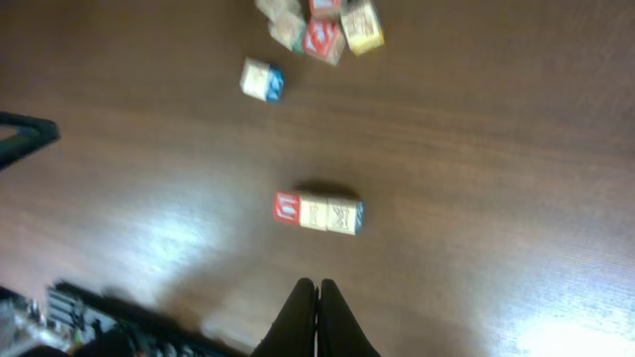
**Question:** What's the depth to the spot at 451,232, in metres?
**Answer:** I'd estimate 0.33 metres.

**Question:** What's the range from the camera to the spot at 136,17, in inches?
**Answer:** Estimated at 18 inches.

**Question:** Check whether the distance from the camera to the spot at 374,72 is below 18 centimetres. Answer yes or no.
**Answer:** no

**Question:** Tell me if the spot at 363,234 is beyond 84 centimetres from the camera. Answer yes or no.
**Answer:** no

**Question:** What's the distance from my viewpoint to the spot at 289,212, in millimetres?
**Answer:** Somewhere near 355 millimetres.

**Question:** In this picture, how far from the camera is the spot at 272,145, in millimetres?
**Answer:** I'd estimate 389 millimetres.

